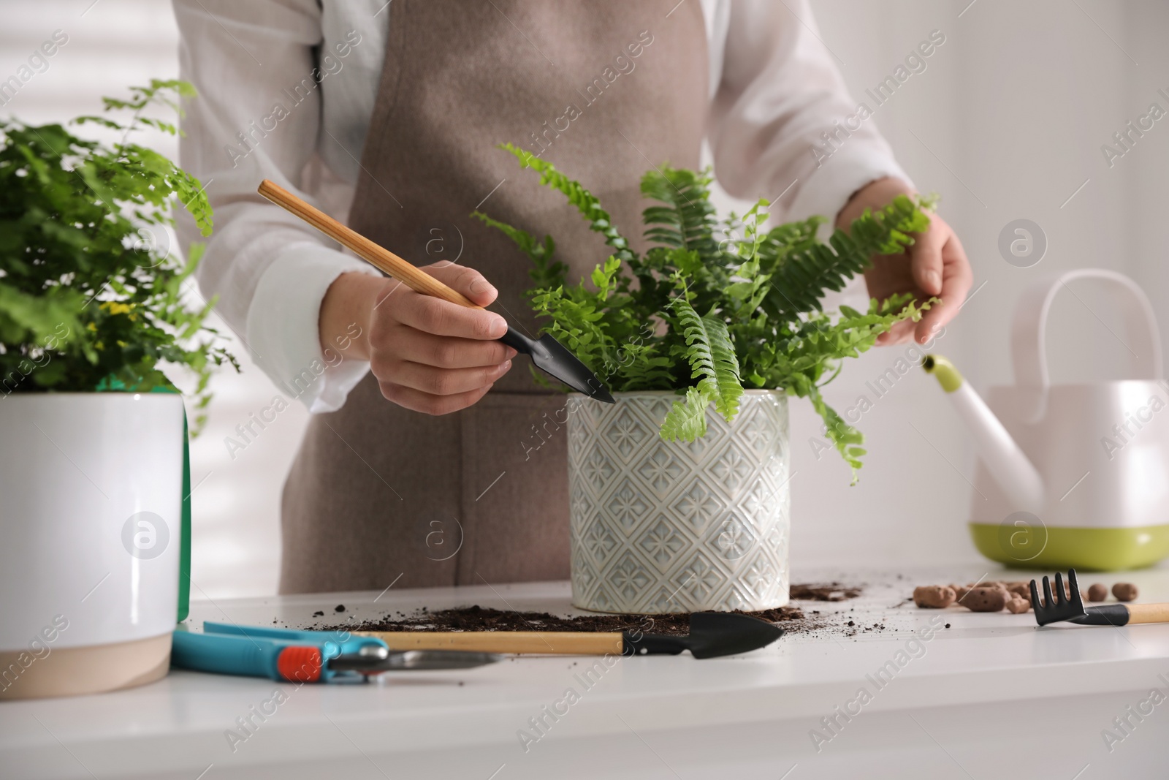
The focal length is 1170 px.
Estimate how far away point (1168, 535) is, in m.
0.969
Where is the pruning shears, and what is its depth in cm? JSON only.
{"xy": [304, 654], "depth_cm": 58.1}
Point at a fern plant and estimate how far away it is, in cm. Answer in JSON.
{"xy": [717, 298], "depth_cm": 76.2}
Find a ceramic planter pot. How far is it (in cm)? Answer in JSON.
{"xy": [678, 508], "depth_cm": 72.7}
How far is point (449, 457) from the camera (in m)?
0.998
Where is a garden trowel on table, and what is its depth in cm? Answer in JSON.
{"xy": [605, 643], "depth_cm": 62.3}
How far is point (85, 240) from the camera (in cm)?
52.6
